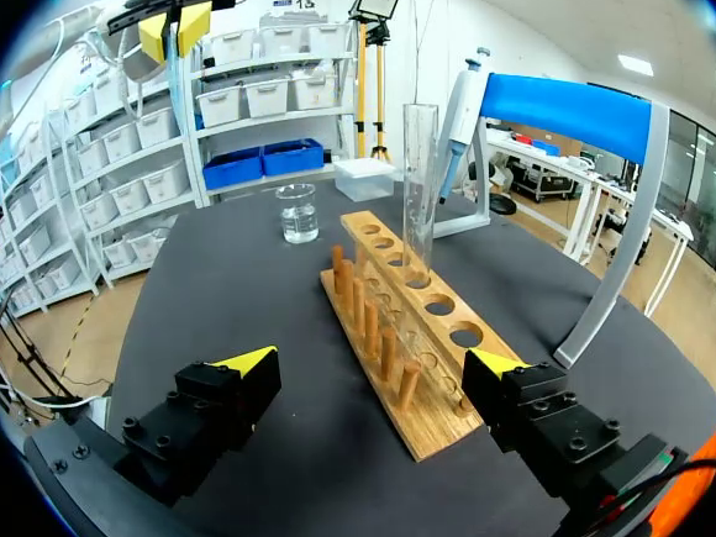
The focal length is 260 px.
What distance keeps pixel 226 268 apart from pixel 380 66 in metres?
1.968

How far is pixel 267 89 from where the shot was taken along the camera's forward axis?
1.251 metres

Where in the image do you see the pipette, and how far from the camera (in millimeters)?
(457, 109), 265 millimeters

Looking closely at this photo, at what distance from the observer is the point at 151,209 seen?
1403 mm

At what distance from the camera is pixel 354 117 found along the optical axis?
5.229ft

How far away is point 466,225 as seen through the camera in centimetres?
42.5

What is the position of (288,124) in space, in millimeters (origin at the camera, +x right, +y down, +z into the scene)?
(-618, -1232, 1943)

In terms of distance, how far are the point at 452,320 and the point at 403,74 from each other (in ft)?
8.682

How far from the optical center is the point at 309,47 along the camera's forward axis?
4.207 feet

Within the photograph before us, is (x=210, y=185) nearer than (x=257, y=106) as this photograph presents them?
No

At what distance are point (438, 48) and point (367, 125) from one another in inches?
49.04

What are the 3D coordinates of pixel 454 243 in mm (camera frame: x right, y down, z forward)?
(154, -39, 394)

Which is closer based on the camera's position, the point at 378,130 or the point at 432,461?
the point at 432,461

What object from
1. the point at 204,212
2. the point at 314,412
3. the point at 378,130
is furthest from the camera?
the point at 378,130

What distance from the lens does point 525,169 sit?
2.538m

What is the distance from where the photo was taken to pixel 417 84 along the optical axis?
6.786 ft

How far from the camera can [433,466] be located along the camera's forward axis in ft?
0.476

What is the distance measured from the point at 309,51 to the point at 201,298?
5.964 ft
